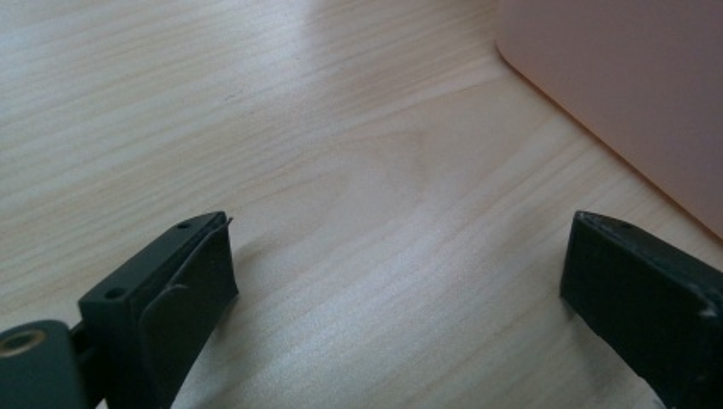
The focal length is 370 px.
(1) Estimate the distance between the camera and the pink box wall at (630, 77).
Solution: 10.2 cm.
(2) If you stretched a string from the spot at (19, 309) straight to the pink box wall at (630, 77), how long would it be?
Solution: 17.6 cm.
(3) Work out how far the spot at (138, 34) is from the camera's viewpoint.
Solution: 14.6 cm.
